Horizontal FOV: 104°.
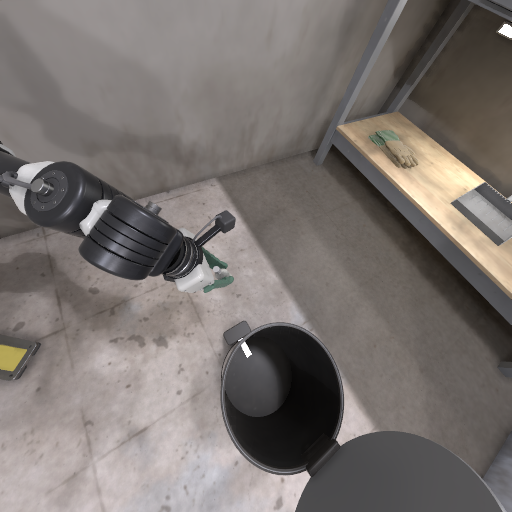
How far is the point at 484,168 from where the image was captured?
1.022m

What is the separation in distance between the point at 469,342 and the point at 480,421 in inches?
11.37

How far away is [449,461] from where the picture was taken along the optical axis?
24.5 cm

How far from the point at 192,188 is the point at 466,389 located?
146.0 centimetres

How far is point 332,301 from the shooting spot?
2.811 feet

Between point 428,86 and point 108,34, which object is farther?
point 428,86

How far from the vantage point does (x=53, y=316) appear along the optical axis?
67.9cm

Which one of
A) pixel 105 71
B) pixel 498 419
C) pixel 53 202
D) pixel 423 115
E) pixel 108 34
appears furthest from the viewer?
pixel 423 115

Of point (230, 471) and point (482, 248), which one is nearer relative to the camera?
point (230, 471)

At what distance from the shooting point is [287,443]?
1.409ft

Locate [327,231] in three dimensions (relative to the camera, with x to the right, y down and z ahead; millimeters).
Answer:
(368, -126, 1022)

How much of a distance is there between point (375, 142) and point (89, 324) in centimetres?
146.0

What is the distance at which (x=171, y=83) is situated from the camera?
2.098 ft

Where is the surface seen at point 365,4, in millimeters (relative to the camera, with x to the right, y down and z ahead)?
(408, -937, 739)

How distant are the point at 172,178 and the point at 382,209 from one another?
3.790ft

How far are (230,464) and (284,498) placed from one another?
0.583 feet

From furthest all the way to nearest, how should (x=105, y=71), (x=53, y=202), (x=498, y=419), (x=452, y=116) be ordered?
(x=452, y=116) > (x=498, y=419) > (x=105, y=71) > (x=53, y=202)

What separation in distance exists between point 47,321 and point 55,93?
27.21 inches

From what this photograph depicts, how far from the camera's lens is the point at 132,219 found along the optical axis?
196 mm

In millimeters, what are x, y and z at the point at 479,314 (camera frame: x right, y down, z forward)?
(1058, 277, 940)

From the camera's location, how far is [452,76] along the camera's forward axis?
0.992 metres

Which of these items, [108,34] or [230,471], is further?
[230,471]

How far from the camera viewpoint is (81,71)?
0.522 metres
